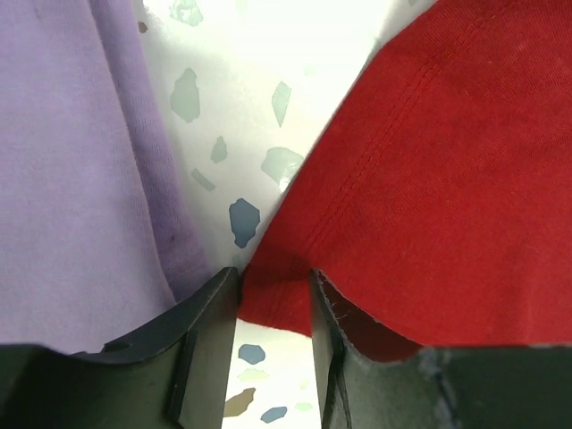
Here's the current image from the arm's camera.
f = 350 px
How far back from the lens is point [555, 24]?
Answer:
About 130 millimeters
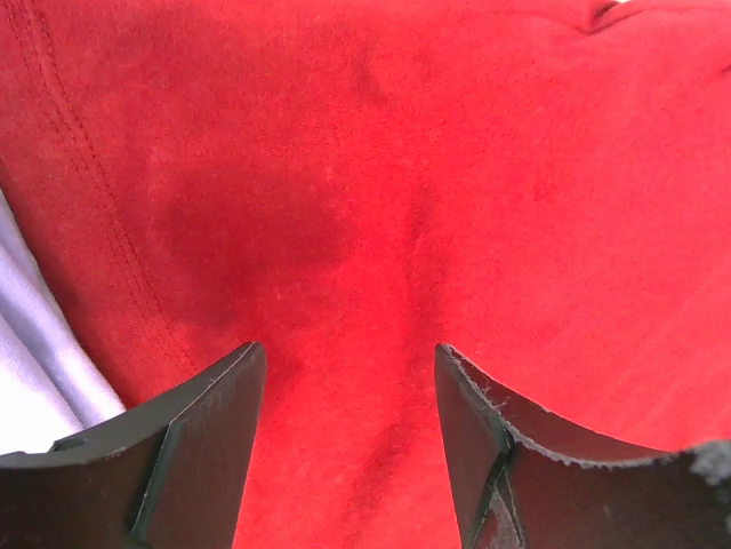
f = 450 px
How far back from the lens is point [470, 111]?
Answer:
About 173 millimeters
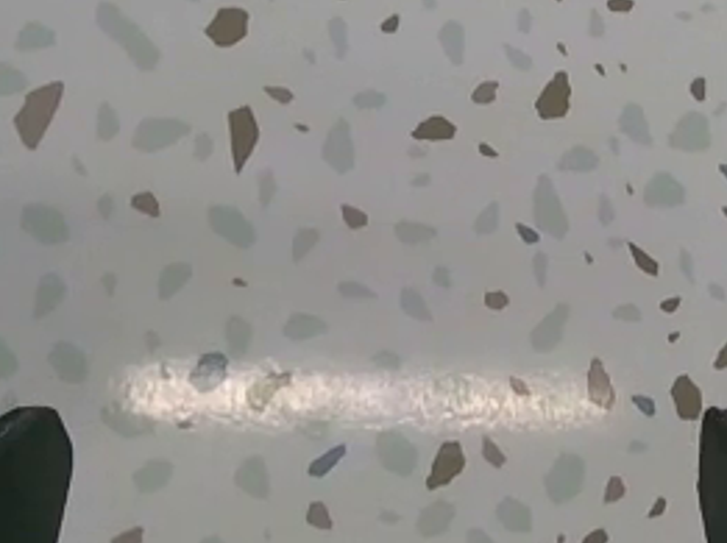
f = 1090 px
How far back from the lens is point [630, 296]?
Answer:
About 450 millimeters
